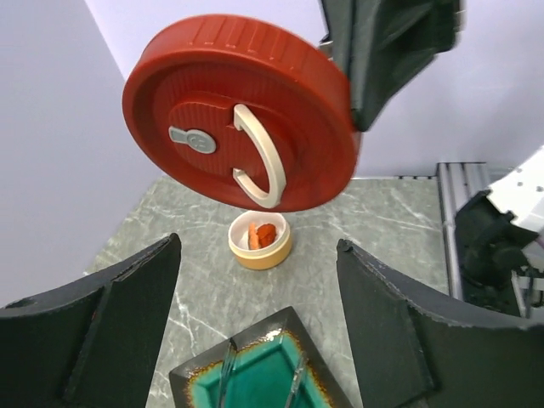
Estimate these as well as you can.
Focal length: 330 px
Input: Is 0.2 metres more than the distance from the fingertips to the round cream bowl at (257, 259)? Yes or no?
Output: no
Input: How far must I translate sideways so my jaws align with the red round lid at (235, 105), in m?
Output: left by 0.010 metres
Input: In the approach direction, what's the distance between the fingertips and the red round lid at (235, 105), in m?
Output: 0.039 metres
